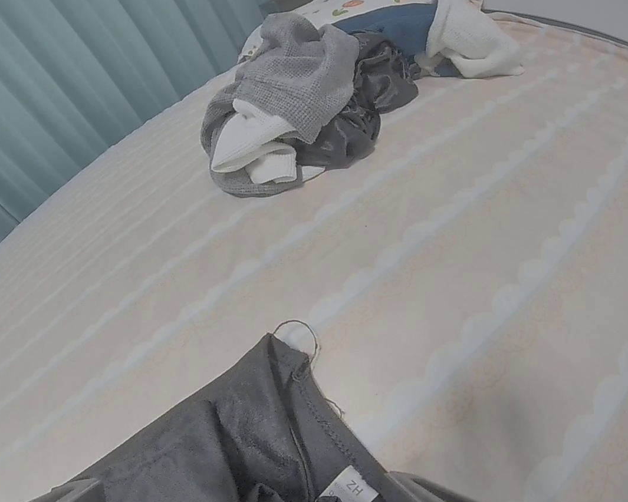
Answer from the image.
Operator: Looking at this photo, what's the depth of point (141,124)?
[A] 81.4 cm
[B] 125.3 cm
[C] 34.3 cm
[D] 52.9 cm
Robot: [B]
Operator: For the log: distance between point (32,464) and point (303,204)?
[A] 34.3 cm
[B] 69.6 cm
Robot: [A]
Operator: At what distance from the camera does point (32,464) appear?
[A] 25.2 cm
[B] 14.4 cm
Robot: [B]
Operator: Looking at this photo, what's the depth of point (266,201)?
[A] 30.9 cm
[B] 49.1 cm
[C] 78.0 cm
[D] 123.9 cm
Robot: [A]
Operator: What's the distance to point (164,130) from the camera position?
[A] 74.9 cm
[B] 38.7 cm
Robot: [A]
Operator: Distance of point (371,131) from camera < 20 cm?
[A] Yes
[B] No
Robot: [B]
